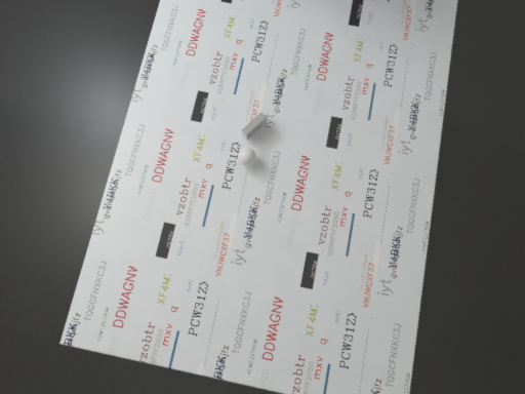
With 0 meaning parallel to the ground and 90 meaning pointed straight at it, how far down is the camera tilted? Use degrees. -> about 78 degrees
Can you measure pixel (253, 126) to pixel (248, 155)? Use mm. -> about 67 mm
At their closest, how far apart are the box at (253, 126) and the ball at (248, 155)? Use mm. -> about 24 mm
